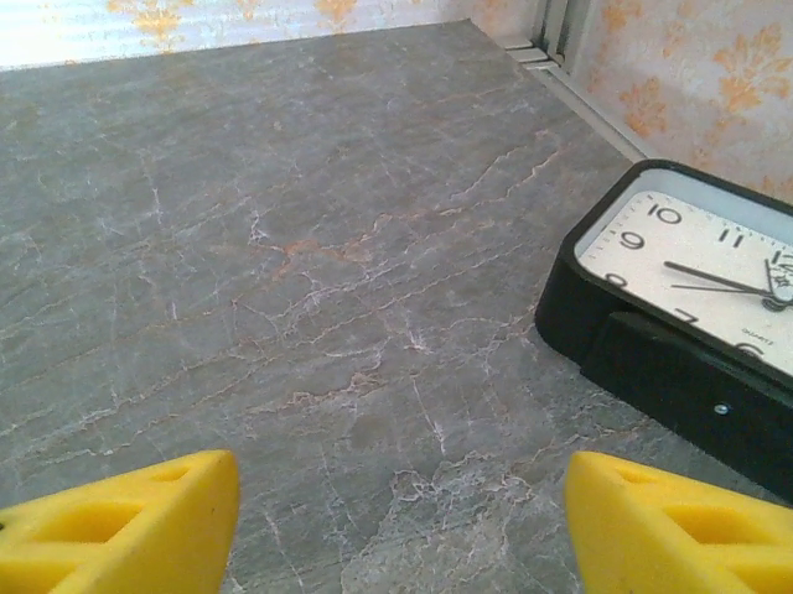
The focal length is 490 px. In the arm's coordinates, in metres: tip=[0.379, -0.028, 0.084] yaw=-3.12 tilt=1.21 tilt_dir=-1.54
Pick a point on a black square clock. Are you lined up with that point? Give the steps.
Black square clock: pixel (694, 311)
Where the gripper would land if lowered straight down: (407, 569)
Error right in the image: about 0.105 m
Error up in the image: about 0.075 m
Image right, in the arm's axes = (cos(yaw), sin(yaw)) = (cos(-3.12), sin(-3.12)) = (-1.000, -0.022)
Image up, in the arm's axes = (-sin(yaw), cos(yaw)) = (0.022, -1.000)
Move = error right * image right + error up * image up = 0.105 * (-1.000, -0.022) + 0.075 * (0.022, -1.000) = (-0.103, -0.077) m
New position = tip + move = (0.379, -0.028) + (-0.103, -0.077) = (0.276, -0.105) m
Length of the move = sqrt((-0.103)^2 + (-0.077)^2) = 0.129 m
Lined up (within 0.02 m)? 0.129 >= 0.02, so no
